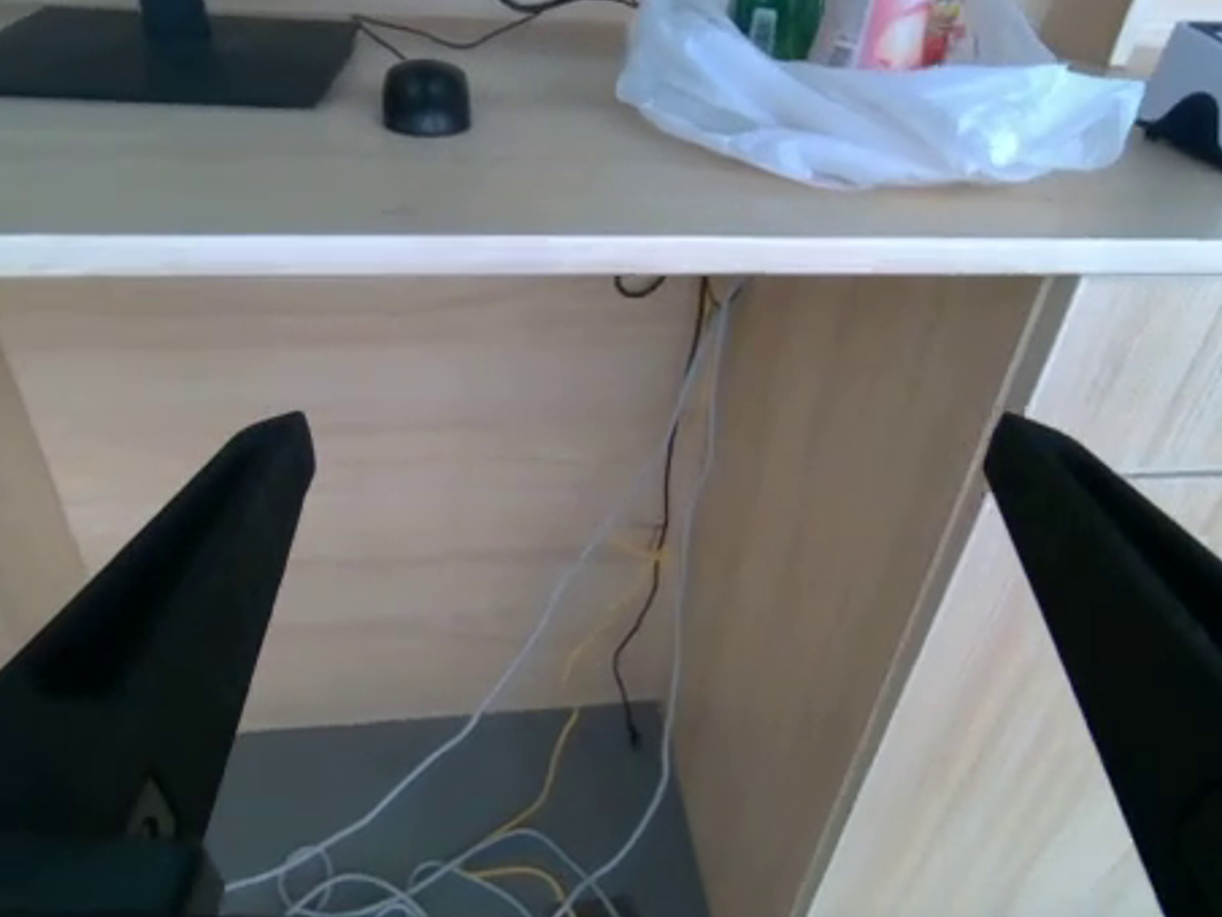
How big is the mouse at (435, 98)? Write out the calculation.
Physical size ≈ 4.7 cm
Endpoints: (385, 98), (469, 98)
Size in pixels = 469 − 385 = 84 px
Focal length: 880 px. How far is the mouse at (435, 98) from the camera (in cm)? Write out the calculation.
Distance = focal length × physical size / size in pixels = 880 × 4.7 / 84 = 49.2 cm
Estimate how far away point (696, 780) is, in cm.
113.0
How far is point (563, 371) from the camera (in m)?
0.93
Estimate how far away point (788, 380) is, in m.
0.78
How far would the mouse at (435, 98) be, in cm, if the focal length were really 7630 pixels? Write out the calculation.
Distance = focal length × physical size / size in pixels = 7630 × 4.7 / 84 = 426.9 cm
